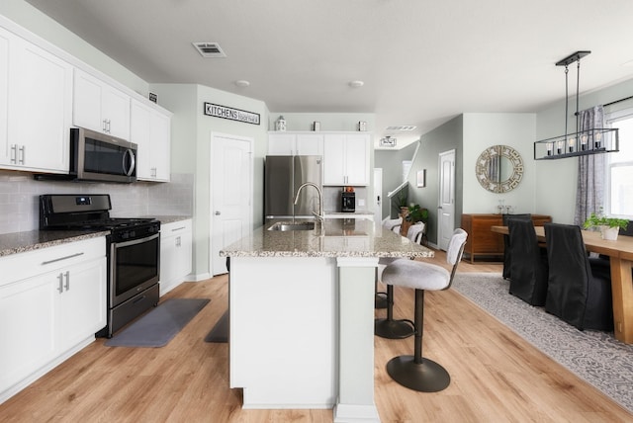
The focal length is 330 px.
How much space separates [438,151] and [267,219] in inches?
163

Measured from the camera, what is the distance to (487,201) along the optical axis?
5742mm

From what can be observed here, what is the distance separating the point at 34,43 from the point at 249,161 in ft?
9.42

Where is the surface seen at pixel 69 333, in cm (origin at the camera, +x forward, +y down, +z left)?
(218, 82, 165)

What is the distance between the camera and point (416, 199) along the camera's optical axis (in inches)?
334

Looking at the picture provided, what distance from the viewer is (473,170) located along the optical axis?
5.74 metres

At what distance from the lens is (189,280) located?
4.33 metres

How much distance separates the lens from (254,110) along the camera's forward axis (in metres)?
4.98

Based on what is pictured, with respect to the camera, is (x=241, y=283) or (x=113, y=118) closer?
(x=241, y=283)

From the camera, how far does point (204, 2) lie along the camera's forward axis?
8.35ft

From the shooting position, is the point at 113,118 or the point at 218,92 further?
the point at 218,92

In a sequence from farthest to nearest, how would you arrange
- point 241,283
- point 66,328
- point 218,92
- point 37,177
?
point 218,92 → point 37,177 → point 66,328 → point 241,283

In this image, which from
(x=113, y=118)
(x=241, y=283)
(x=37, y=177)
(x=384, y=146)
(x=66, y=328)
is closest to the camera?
(x=241, y=283)

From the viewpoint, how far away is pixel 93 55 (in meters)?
3.26

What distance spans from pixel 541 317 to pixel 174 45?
4.40 m

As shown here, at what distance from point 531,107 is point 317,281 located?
215 inches

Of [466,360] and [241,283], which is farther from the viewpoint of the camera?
[466,360]

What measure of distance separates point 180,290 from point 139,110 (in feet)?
6.93

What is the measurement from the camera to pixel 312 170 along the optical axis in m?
4.98

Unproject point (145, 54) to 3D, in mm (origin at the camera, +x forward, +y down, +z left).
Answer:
(3439, -1655, 1801)

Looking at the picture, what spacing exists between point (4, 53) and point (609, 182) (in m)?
6.31

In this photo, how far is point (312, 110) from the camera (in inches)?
218

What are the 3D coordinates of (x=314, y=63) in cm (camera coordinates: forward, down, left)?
(366, -166, 3)
